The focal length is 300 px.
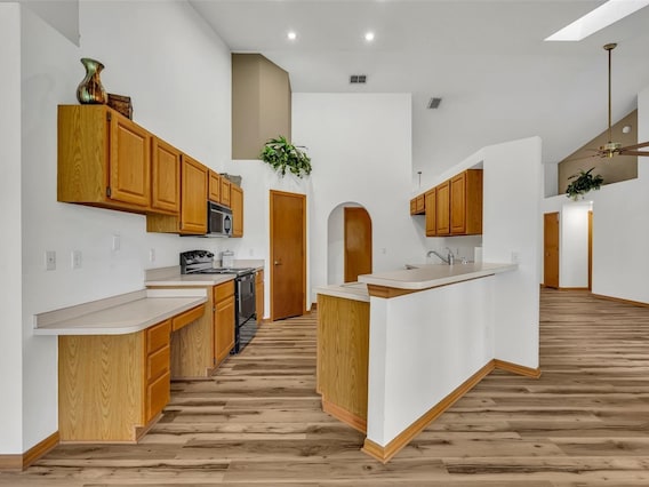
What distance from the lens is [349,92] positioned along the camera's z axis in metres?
6.05

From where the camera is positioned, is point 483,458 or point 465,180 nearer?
point 483,458

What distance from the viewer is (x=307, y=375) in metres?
2.91

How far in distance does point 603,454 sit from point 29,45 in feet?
13.6

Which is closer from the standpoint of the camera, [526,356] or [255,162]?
[526,356]

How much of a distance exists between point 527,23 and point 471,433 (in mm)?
5199

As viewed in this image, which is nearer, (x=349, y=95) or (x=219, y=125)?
(x=219, y=125)

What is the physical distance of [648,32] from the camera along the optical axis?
14.0 ft

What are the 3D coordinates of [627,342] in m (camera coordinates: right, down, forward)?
(3.86, 1.25, 3.66)

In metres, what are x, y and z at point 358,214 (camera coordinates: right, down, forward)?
(0.81, -0.68, 7.04)

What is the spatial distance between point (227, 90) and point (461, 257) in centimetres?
505

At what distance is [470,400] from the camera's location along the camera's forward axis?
2.37 meters

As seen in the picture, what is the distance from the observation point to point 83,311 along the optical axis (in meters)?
2.15

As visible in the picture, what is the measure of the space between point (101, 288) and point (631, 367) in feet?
16.1

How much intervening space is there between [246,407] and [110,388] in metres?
0.92

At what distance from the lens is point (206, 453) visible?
1888 millimetres

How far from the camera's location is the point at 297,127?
6.10 meters

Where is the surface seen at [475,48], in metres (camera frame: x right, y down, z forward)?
(2.40, -3.08, 4.68)

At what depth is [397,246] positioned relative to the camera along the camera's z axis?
609 cm

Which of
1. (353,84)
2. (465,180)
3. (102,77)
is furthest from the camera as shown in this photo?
(353,84)

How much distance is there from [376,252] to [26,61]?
527cm

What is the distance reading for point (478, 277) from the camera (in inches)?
100

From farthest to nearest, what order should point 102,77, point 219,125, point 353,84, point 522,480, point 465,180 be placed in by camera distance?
point 353,84 → point 219,125 → point 465,180 → point 102,77 → point 522,480
